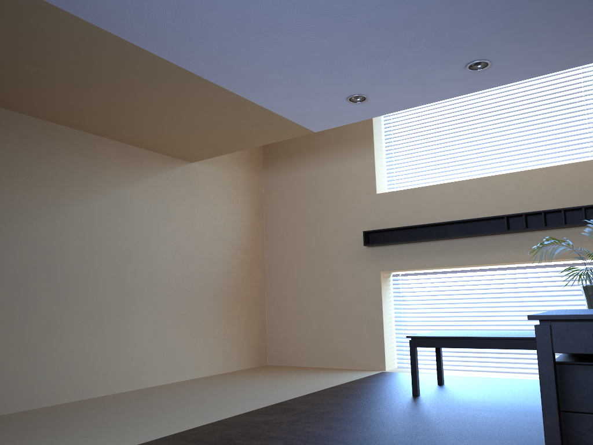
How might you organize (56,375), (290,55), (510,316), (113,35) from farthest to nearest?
(510,316) > (56,375) > (290,55) > (113,35)

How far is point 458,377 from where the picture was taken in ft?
21.0

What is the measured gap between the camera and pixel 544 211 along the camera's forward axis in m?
6.07

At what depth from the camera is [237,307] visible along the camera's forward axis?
7888mm

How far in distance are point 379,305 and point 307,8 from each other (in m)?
4.69

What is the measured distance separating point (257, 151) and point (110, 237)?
335 centimetres

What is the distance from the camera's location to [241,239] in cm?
815

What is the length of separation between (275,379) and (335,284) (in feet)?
5.93

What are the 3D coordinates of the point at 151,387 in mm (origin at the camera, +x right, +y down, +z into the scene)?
(-1798, 1874, 6361)

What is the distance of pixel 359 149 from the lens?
25.5ft

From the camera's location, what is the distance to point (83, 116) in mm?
5502

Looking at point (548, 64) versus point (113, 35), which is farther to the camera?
point (548, 64)

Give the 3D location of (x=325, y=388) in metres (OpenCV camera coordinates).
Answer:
(0.33, 1.74, 5.87)

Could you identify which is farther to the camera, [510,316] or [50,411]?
[510,316]

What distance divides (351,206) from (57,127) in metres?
4.12

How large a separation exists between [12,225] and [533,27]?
5075mm

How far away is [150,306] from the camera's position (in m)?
6.52

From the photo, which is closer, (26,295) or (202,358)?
(26,295)

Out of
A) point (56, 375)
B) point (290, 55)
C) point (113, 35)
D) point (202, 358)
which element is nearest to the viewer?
point (113, 35)

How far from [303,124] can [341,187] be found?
6.92ft

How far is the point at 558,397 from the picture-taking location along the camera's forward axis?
2.10 meters

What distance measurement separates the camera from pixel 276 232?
8509mm

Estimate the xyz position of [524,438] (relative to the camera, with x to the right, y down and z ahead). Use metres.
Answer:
(1.58, 1.40, 3.54)
